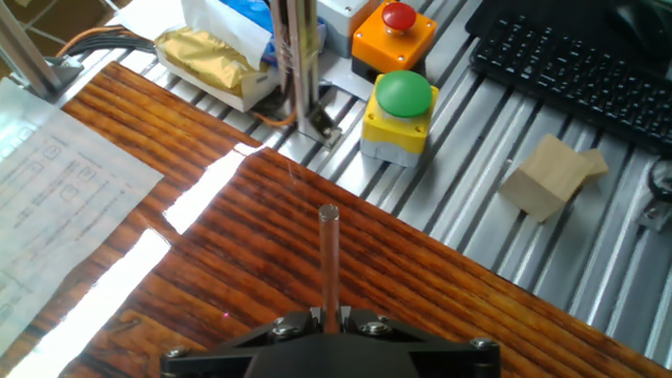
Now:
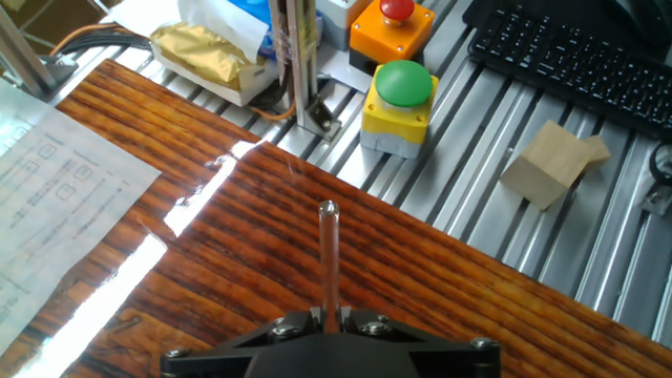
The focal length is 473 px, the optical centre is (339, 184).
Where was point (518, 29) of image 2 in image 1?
[519, 40]
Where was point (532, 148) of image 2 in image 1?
[531, 162]
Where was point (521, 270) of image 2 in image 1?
[516, 282]
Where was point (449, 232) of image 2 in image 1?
[446, 242]
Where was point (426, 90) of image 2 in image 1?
[426, 101]
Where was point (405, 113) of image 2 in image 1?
[405, 124]
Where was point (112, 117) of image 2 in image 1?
[117, 119]
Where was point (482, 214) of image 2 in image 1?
[479, 225]
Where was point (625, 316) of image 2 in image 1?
[619, 331]
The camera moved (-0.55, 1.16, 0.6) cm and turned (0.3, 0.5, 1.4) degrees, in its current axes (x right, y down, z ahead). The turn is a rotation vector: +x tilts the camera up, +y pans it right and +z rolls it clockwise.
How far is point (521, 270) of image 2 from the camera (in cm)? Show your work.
In image 1: (516, 282)
Lens distortion: small
With the camera's turn undone = (516, 282) rotated by (-0.3, -0.5, -1.4) degrees = (514, 280)
Shift in y = 280 - 270 = 10 px
Pixels from centre = 280 - 184 = 96 px
Depth = (focal length * move down - pixels from centre * move ahead) / shift = (473 * 1.16 - 96 * 0.6) / 10 = (548.68 - 57.6) / 10 = 491.08 / 10 = 49.1 cm
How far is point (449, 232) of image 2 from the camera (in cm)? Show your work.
In image 1: (446, 242)
Lens distortion: small
With the camera's turn undone = (446, 242) rotated by (-0.3, -0.5, -1.4) degrees = (443, 242)
Shift in y = 242 - 232 = 10 px
Pixels from centre = 242 - 184 = 58 px
Depth = (focal length * move down - pixels from centre * move ahead) / shift = (473 * 1.16 - 58 * 0.6) / 10 = (548.68 - 34.8) / 10 = 513.88 / 10 = 51.4 cm
